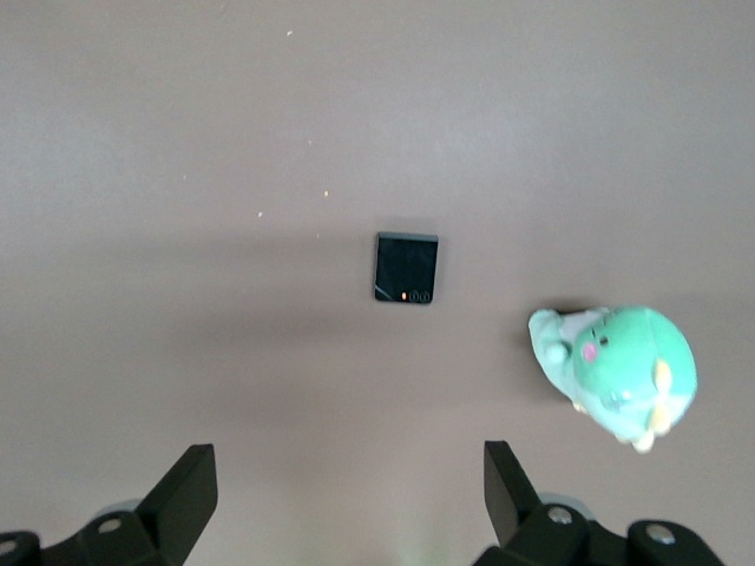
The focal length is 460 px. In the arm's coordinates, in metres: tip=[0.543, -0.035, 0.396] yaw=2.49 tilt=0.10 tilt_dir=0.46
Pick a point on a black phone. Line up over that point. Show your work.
Black phone: at (405, 268)
Spot straight below the gripper: (382, 268)
Gap right in the picture ≈ 0.027 m
Gap up in the picture ≈ 0.001 m
Picture right, in the arm's axes = (cos(yaw), sin(yaw)) = (cos(2.49), sin(2.49)) = (-0.795, 0.606)
Picture up, in the arm's axes = (-sin(yaw), cos(yaw)) = (-0.606, -0.795)
Move = gap right * picture right + gap up * picture up = 0.027 * (-0.795, 0.606) + 0.001 * (-0.606, -0.795) = (-0.022, 0.016) m
Goal = tip + move = (0.543, -0.035) + (-0.022, 0.016) = (0.521, -0.019) m
Distance to move = sqrt((-0.022)^2 + 0.016^2) = 0.027 m
Lined up already (within 0.02 m)? 0.027 >= 0.02, so no
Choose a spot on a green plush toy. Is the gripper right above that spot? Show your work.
Green plush toy: at (619, 372)
Spot straight below the gripper: (382, 268)
Gap right in the picture ≈ 0.216 m
Gap up in the picture ≈ -0.067 m
Picture right, in the arm's axes = (cos(yaw), sin(yaw)) = (cos(2.49), sin(2.49)) = (-0.795, 0.606)
Picture up, in the arm's axes = (-sin(yaw), cos(yaw)) = (-0.606, -0.795)
Move = gap right * picture right + gap up * picture up = 0.216 * (-0.795, 0.606) + (-0.067) * (-0.606, -0.795) = (-0.131, 0.184) m
Goal = tip + move = (0.543, -0.035) + (-0.131, 0.184) = (0.412, 0.149) m
Distance to move = sqrt((-0.131)^2 + 0.184^2) = 0.226 m
Lined up (within 0.02 m)? 0.226 >= 0.02, so no
